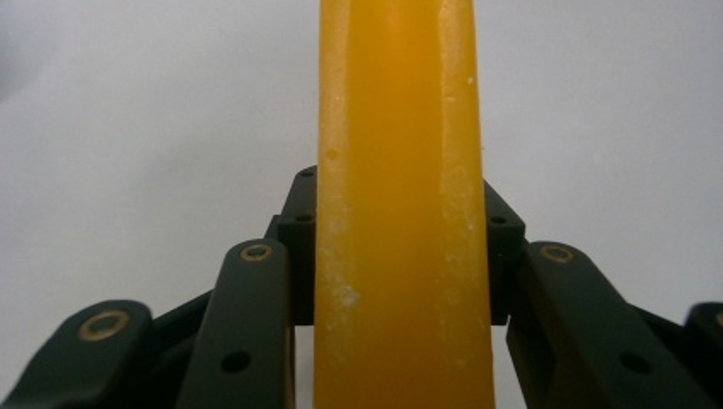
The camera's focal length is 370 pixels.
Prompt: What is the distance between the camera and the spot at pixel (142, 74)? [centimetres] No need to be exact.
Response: 18 centimeters

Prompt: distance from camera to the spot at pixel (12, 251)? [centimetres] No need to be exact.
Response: 15 centimeters

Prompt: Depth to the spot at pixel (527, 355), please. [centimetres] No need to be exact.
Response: 8 centimeters

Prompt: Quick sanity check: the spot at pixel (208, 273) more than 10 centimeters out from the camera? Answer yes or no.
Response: yes

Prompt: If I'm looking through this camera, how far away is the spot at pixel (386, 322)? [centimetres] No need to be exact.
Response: 7 centimeters

